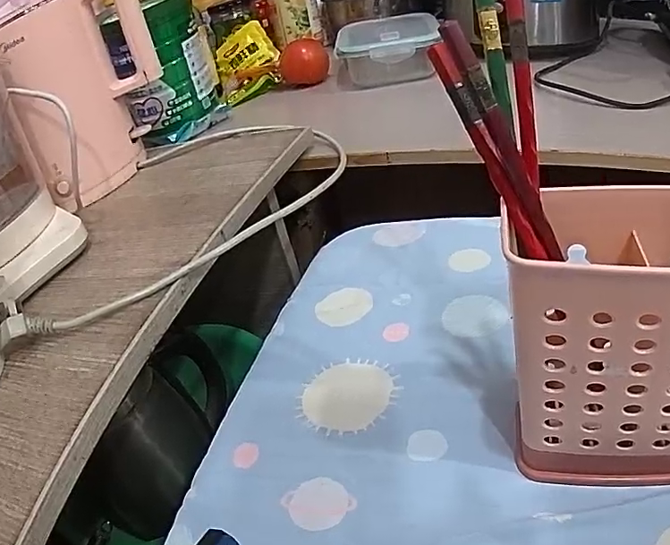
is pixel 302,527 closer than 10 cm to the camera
no
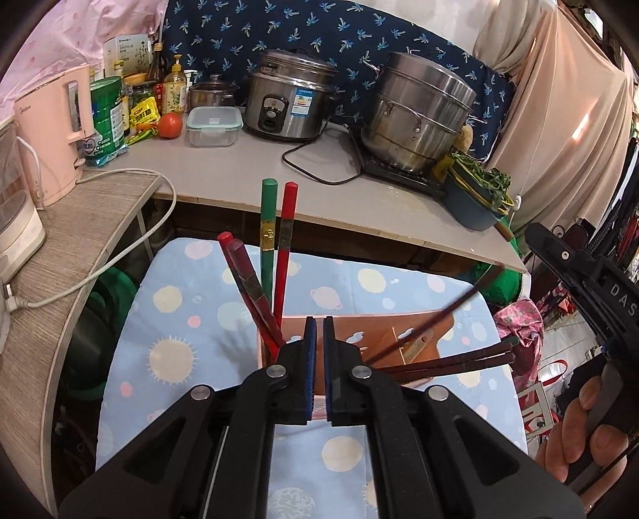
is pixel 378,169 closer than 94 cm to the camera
yes
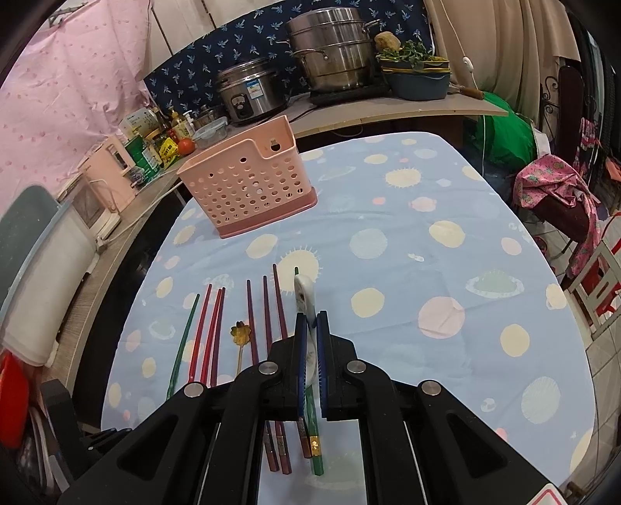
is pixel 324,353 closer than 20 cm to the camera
yes
